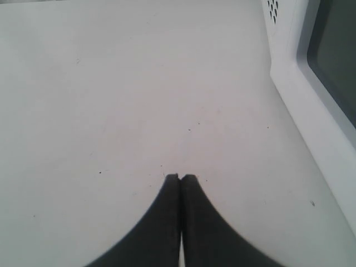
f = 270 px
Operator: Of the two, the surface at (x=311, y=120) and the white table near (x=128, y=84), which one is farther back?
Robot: The white table near (x=128, y=84), by depth.
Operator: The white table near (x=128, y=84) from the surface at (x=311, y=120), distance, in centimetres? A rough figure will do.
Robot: About 27 centimetres apart.
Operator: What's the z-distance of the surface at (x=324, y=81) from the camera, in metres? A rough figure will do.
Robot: It's 0.27 metres away.
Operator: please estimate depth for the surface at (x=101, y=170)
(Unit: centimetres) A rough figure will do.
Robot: Maybe 31 centimetres.
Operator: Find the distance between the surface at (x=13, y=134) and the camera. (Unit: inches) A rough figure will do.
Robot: I'd estimate 15 inches.
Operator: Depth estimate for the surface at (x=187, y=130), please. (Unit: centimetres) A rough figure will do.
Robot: I'd say 34 centimetres.
